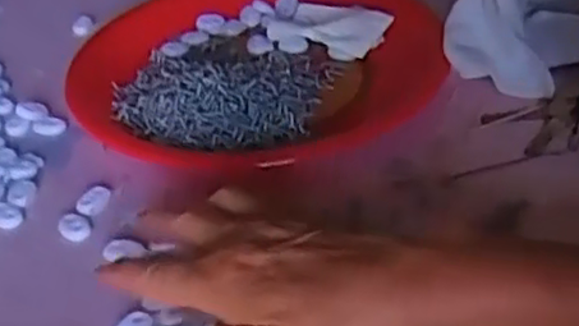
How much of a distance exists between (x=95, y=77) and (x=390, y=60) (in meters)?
0.207

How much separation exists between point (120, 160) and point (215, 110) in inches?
2.60

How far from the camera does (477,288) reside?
314 millimetres

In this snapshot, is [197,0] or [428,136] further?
[197,0]

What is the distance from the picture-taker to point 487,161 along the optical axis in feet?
1.614

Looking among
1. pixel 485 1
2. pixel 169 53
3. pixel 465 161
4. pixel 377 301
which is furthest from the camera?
pixel 169 53

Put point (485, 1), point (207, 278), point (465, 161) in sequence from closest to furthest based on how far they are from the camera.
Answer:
point (207, 278)
point (465, 161)
point (485, 1)

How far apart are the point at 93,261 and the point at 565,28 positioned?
355 millimetres

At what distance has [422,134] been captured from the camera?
51.6 centimetres

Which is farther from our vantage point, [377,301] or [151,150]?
[151,150]

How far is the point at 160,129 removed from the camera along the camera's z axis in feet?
1.768

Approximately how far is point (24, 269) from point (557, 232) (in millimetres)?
291

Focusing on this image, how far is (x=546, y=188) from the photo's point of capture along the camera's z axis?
0.463m

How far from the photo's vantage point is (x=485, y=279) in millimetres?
315

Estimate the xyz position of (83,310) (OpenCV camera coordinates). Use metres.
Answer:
(-0.103, 0.076, 0.432)

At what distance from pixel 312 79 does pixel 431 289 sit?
0.289m

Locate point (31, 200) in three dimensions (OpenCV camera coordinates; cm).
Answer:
(-15.1, 2.3, 51.2)

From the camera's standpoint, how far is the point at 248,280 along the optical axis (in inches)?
13.48

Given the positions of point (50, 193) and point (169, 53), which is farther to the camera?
point (169, 53)

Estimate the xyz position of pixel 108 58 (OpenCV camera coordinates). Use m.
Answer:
(-0.130, -0.076, 0.631)

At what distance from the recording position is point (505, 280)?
314mm

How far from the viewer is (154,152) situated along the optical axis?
19.97 inches

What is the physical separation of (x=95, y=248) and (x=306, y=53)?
22.4cm
